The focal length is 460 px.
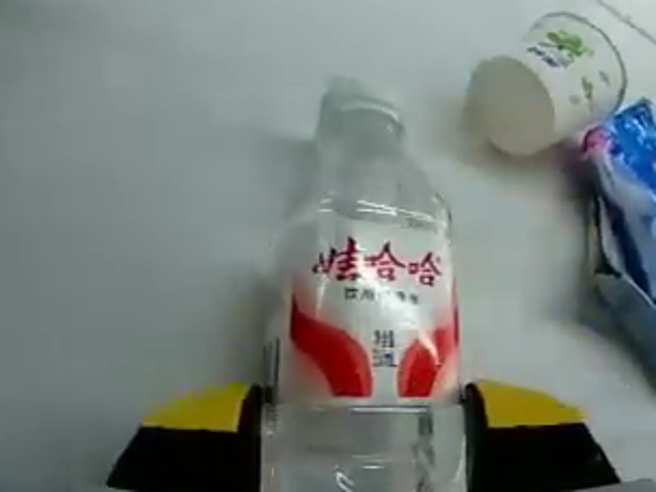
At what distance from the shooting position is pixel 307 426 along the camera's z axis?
116 millimetres

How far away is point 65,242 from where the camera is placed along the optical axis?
0.489 ft

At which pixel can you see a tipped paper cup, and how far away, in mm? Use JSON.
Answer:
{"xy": [547, 83], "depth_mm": 184}

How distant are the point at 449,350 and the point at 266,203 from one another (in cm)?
9.4

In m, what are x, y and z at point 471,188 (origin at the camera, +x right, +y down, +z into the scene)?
(0.071, -0.027, 0.216)

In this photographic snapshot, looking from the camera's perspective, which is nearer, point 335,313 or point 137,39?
point 335,313

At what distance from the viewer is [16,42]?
165 mm

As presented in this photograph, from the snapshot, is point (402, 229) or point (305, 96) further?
point (305, 96)

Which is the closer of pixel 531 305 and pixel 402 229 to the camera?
pixel 402 229

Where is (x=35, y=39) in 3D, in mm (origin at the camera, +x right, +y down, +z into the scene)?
(-143, -92, 169)

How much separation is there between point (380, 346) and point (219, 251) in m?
0.079

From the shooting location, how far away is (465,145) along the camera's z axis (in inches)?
8.90

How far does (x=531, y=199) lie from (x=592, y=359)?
9.3 cm

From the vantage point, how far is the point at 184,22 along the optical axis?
0.651 feet

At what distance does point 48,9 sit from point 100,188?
4.32 inches

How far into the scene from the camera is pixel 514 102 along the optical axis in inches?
7.99

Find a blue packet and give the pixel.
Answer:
(648, 193)

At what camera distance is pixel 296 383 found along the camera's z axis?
4.61 inches

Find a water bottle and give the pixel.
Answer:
(359, 322)

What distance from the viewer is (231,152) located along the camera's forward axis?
183 millimetres
